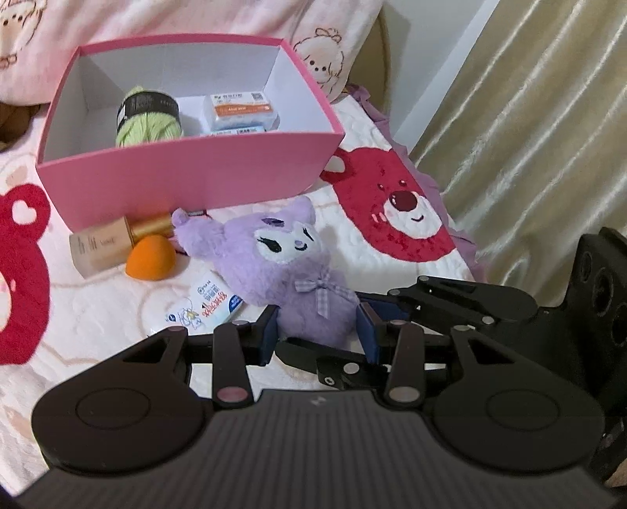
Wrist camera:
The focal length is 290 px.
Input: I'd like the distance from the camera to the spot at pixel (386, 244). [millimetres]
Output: Roughly 341 millimetres.
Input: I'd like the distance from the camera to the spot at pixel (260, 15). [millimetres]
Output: Depth: 285 millimetres.
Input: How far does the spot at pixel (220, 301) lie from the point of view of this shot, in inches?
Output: Around 8.8 inches.
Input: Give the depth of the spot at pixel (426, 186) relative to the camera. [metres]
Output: The depth is 0.432 metres.
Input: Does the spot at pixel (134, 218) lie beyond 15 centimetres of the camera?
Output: Yes
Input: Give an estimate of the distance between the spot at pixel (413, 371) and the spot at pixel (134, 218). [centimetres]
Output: Best guess: 26.2 centimetres.
